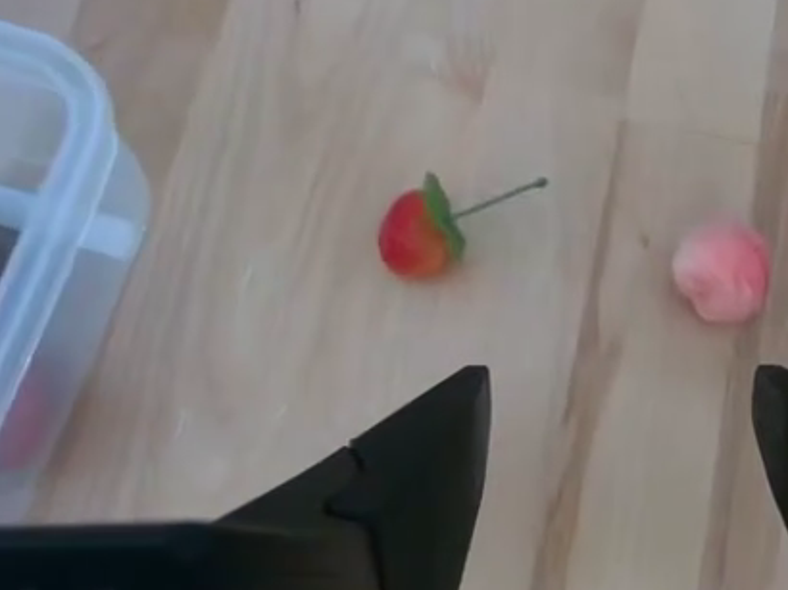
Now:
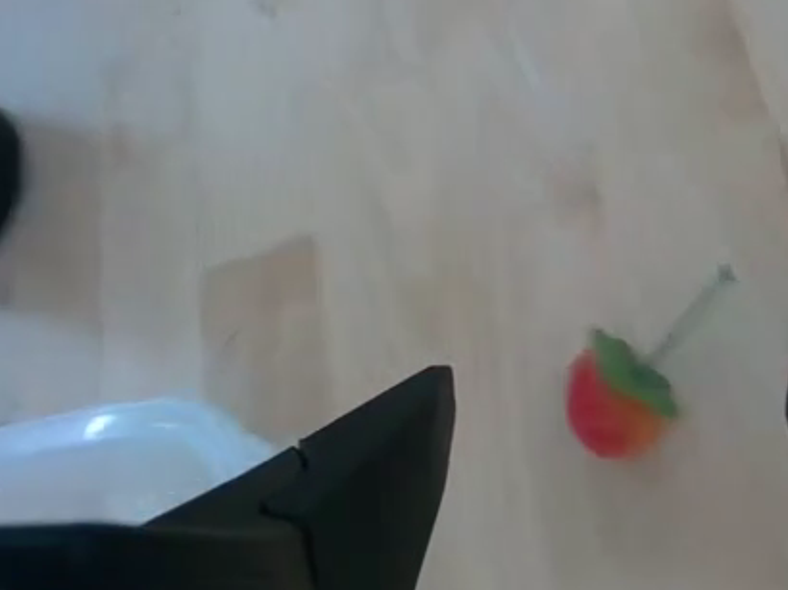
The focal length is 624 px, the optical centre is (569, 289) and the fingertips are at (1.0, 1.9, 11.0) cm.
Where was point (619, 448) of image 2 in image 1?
[407, 269]
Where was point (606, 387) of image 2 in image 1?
[420, 216]
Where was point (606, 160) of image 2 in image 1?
[498, 67]
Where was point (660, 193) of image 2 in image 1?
[525, 108]
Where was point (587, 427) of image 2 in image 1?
[389, 245]
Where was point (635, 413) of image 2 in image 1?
[432, 245]
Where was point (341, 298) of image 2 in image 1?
[230, 60]
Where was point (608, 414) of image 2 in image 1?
[411, 237]
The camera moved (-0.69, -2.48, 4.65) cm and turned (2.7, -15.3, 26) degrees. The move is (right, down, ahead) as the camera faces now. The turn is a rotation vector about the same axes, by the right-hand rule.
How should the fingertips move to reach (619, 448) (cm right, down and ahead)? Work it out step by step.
In image 1: (407, 269)
Lens distortion: small
With the camera's turn undone = (407, 269) rotated by (-2.7, 15.3, -26) degrees = (585, 332)
Parallax in y = 332 - 448 = -116 px
Pixels from centre = 332 - 289 = 43 px
Depth = (focal length * move down - pixels from centre * move ahead) / parallax = (624 * (-2.48) - 43 * 4.65) / (-116) = (-1547.52 - 199.95) / (-116) = -1747.47 / (-116) = 15.1 cm
Right of the camera = (x - centre x) * depth / focal length = (619 - 569) * 15.1 / 624 = 1.2 cm
Down from the camera = (y - centre y) * depth / focal length = (448 - 289) * 15.1 / 624 = 3.8 cm
Offset = (right, down, depth) - fingertips = (1.2, 3.8, 15.1) - (1.0, 1.9, 11.0) = (0.2, 1.9, 4.1) cm
Would the fingertips close on that exact spot? no
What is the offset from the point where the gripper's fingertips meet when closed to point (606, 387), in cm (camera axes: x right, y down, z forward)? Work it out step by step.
In image 1: (420, 216)
Lens distortion: small
With the camera's turn undone = (420, 216) rotated by (-2.7, 15.3, -26) degrees = (574, 280)
Parallax in y = 280 - 387 = -107 px
Pixels from centre = 280 - 289 = -9 px
Depth = (focal length * move down - pixels from centre * move ahead) / parallax = (624 * (-2.48) - (-9) * 4.65) / (-107) = (-1547.52 - (-41.85)) / (-107) = -1505.67 / (-107) = 14.1 cm
Right of the camera = (x - centre x) * depth / focal length = (606 - 569) * 14.1 / 624 = 0.8 cm
Down from the camera = (y - centre y) * depth / focal length = (387 - 289) * 14.1 / 624 = 2.2 cm
Offset = (right, down, depth) - fingertips = (0.8, 2.2, 14.1) - (1.0, 1.9, 11.0) = (-0.2, 0.3, 3.1) cm
Would the fingertips close on that exact spot? no
